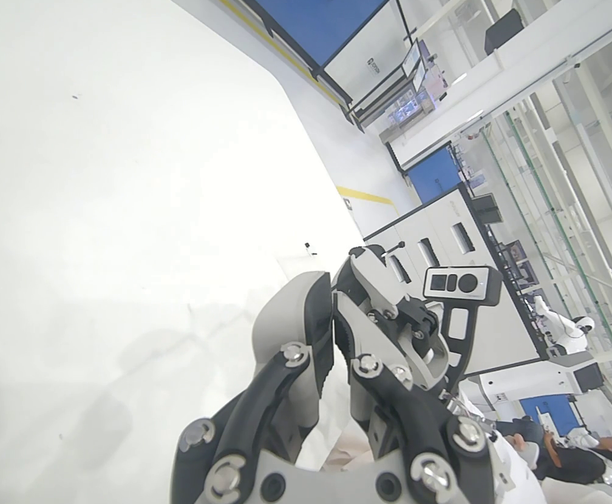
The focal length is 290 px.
If you measured from the camera, would point (502,164) or point (541,349) be closer? Point (541,349).
Taking depth into account, what's the distance between point (302,53) and point (502,164)? (Unit: m) Approximately 3.36m.
What's the distance from my viewpoint to point (386,124)? (Unit: m) Approximately 4.23m.
Depth of point (469,51) minus depth of point (302,53)? (Unit: m) Approximately 1.24m.
